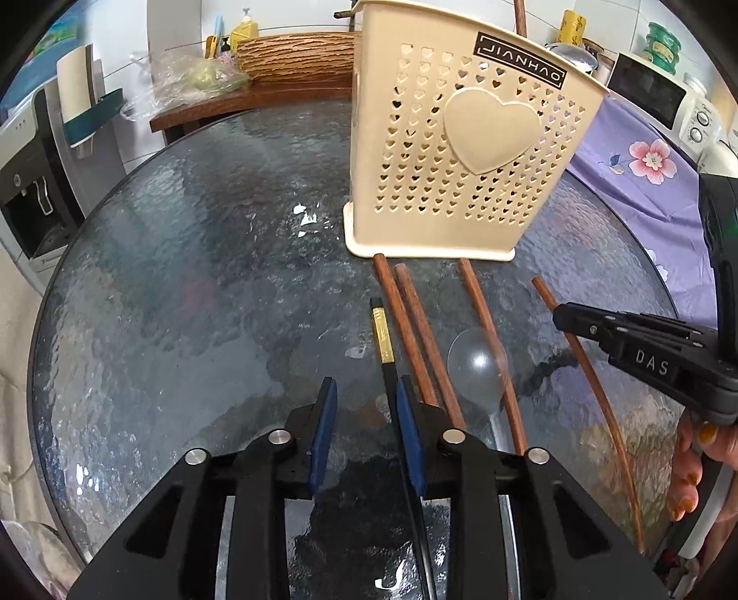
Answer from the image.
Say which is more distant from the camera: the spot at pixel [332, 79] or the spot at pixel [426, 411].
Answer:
The spot at pixel [332, 79].
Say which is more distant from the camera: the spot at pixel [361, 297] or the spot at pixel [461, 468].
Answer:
The spot at pixel [361, 297].
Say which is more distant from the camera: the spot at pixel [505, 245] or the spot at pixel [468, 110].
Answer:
The spot at pixel [505, 245].
